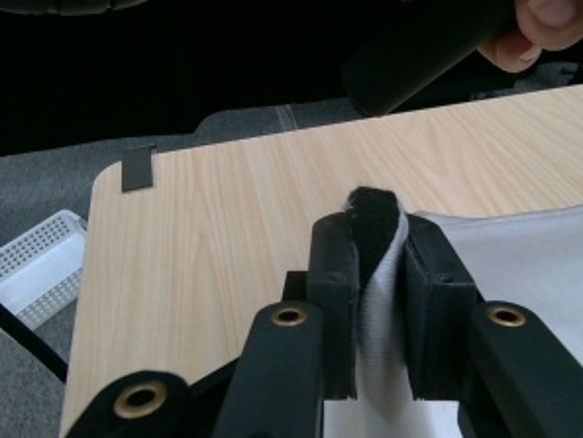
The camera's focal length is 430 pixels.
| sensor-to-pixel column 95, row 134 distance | 48.3 inches |
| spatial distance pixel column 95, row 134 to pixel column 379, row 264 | 50.7 inches |
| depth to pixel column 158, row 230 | 10.9 inches |
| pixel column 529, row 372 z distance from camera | 2.2 inches |
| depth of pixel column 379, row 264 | 3.6 inches |
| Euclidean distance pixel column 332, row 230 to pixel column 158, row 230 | 8.0 inches |
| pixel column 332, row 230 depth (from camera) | 3.8 inches |
